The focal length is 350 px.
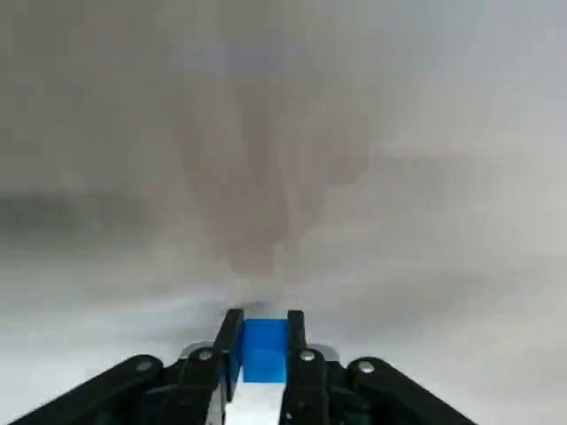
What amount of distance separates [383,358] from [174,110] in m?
0.17

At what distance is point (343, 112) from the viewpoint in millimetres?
130

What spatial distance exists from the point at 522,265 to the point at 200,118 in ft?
0.54

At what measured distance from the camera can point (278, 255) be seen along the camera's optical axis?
0.16 meters

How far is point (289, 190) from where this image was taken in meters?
0.14

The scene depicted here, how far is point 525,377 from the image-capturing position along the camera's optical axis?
21.1 cm

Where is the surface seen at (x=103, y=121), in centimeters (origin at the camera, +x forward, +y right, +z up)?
(12.6, -6.7, 3.5)

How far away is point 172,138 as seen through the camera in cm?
13.0

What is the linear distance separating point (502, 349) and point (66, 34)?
25.6cm

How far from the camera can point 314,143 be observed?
0.14m

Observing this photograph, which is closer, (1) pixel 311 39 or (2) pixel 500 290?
(1) pixel 311 39

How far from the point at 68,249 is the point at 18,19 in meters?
0.09

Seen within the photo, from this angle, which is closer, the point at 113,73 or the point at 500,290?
the point at 113,73

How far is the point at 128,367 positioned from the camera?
4.00 inches

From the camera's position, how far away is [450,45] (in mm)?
121

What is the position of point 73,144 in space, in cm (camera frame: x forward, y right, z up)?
(12.9, -8.0, 2.8)

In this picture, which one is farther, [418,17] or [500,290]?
[500,290]
